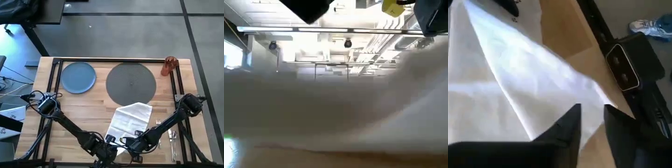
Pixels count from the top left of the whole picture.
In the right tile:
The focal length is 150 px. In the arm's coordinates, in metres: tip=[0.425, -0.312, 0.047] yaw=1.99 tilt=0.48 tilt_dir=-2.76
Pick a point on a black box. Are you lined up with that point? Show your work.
Black box: at (628, 66)
Going straight down, the gripper lands at: (587, 110)
Error right in the image ≈ 0.033 m
Error up in the image ≈ 0.038 m
Image right, in the arm's axes = (cos(yaw), sin(yaw)) = (cos(1.99), sin(1.99)) = (-0.407, 0.913)
Image up, in the arm's axes = (-sin(yaw), cos(yaw)) = (-0.913, -0.407)
Move = error right · image right + error up · image up = 0.033 · (-0.407, 0.913) + 0.038 · (-0.913, -0.407) = (-0.048, 0.015) m
New position = tip + move = (0.425, -0.312) + (-0.048, 0.015) = (0.377, -0.297) m
Distance to move = √((-0.048)² + 0.015²) = 0.050 m
Lined up (within 0.02 m)? 0.050 ≥ 0.02, so no
